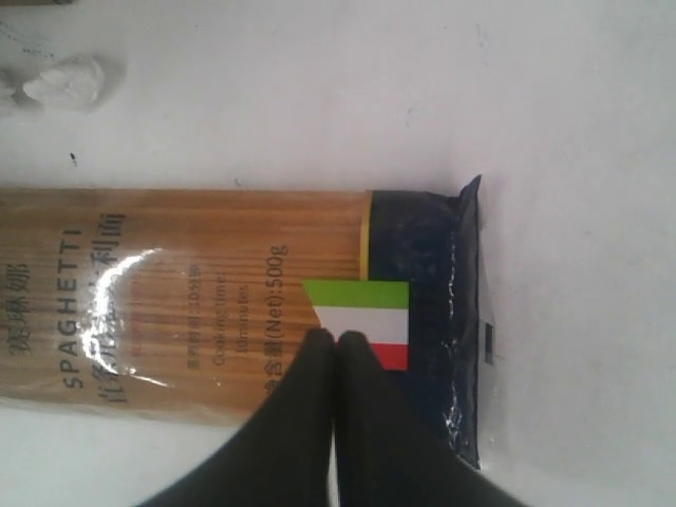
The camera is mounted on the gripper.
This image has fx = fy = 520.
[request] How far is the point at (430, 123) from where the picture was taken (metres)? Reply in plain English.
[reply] Seen from the camera, the point at (430, 123) lies at a depth of 0.19 m.
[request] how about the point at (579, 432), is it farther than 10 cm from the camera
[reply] Yes
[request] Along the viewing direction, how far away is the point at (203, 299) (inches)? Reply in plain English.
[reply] The camera is separated from the point at (203, 299) by 7 in.
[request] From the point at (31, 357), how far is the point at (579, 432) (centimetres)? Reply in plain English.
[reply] The Euclidean distance from the point at (31, 357) to the point at (579, 432) measures 20 cm.
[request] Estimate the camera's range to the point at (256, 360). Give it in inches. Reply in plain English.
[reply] Along the camera's viewing axis, the point at (256, 360) is 7 in out.
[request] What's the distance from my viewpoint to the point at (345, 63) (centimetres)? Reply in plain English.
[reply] The point at (345, 63) appears at a camera distance of 19 cm.
